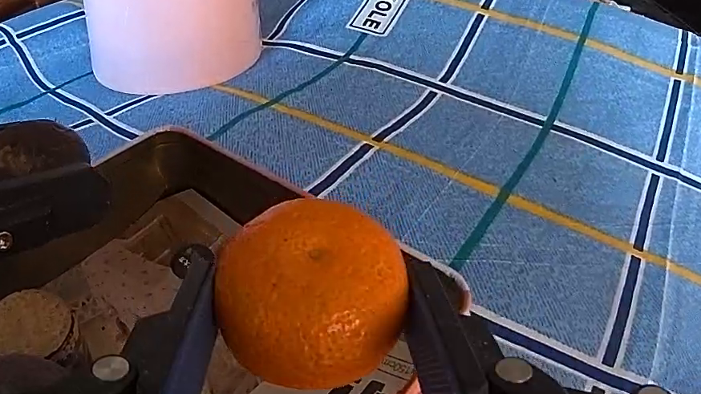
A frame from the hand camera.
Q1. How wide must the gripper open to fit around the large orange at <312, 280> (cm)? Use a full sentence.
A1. In reality, the large orange at <312, 280> is 4.2 cm wide.

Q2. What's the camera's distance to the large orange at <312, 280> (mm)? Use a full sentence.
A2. Relative to the camera, the large orange at <312, 280> sits at a depth of 100 mm.

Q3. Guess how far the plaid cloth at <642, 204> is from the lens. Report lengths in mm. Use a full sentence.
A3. The plaid cloth at <642, 204> has a depth from the camera of 227 mm.

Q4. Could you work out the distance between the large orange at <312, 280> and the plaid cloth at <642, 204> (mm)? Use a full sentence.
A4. The vector from the large orange at <312, 280> to the plaid cloth at <642, 204> has a length of 225 mm.

